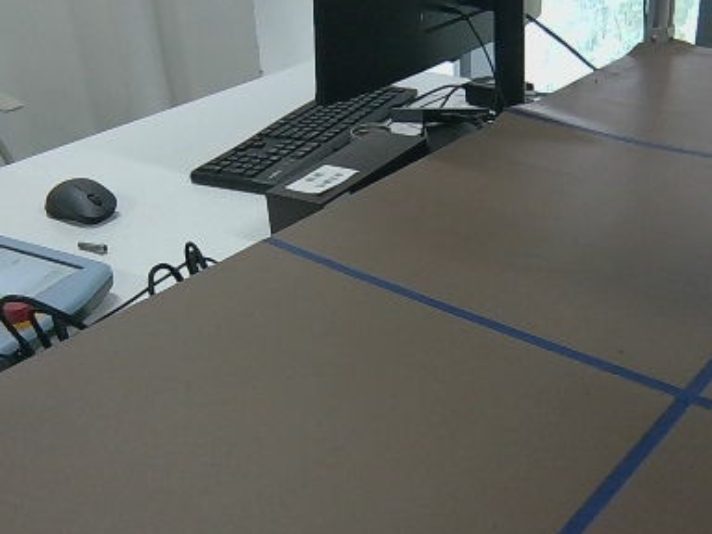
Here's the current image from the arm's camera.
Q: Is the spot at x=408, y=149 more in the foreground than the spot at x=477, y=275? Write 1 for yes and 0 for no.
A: 0
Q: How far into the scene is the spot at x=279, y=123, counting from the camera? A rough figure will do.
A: 133 centimeters.
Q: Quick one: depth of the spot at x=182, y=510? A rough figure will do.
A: 48 centimeters.
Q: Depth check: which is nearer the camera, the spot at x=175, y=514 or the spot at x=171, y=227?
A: The spot at x=175, y=514.
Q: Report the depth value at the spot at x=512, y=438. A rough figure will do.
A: 52 centimeters.
